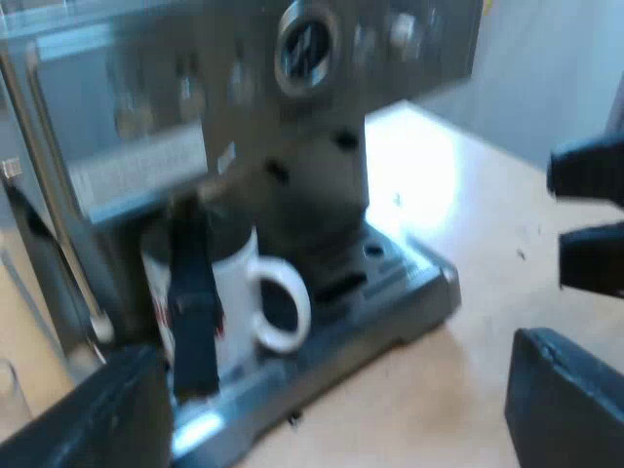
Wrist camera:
closer to viewer the spot at pixel (458,190) vs the spot at pixel (490,289): The spot at pixel (490,289)
the spot at pixel (354,220) depth (from camera): 582 mm
est. distance the spot at pixel (335,442) to the spot at pixel (448,139): 508 mm
